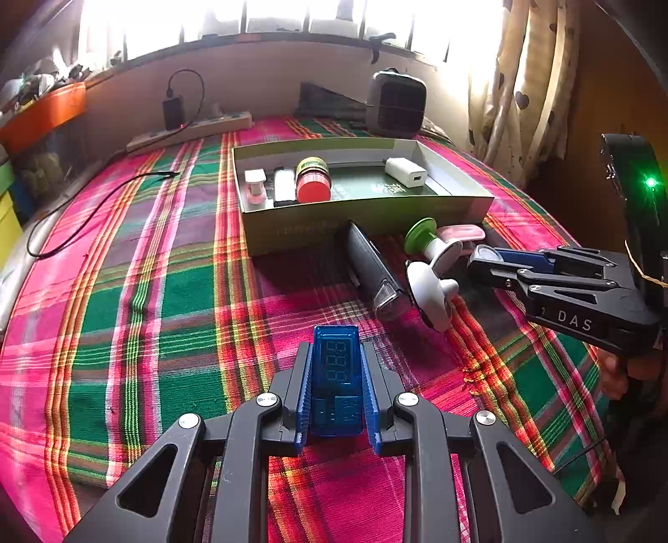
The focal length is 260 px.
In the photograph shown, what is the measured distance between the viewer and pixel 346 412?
0.336 ft

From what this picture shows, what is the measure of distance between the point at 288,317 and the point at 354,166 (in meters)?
0.224

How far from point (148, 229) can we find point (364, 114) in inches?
20.07

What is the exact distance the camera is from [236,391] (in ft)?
0.367

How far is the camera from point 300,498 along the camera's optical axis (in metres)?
0.080

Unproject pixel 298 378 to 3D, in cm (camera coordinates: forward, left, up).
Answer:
(9.1, 1.3, -3.5)

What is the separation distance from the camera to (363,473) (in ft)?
0.298

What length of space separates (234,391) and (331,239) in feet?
0.396

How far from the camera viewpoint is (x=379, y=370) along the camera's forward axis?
0.096 metres

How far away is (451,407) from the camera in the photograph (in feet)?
0.374

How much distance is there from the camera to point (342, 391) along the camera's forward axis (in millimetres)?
107

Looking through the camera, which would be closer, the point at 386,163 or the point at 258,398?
the point at 258,398

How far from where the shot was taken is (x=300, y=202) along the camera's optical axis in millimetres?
202

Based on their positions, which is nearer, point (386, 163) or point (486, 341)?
point (486, 341)

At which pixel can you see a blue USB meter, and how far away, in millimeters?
(336, 376), 111 millimeters

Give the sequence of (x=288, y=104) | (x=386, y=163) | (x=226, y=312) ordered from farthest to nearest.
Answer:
(x=288, y=104), (x=386, y=163), (x=226, y=312)

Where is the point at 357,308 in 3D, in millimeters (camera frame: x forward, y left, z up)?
(153, -14, -14)

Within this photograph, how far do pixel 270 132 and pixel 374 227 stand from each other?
328 mm
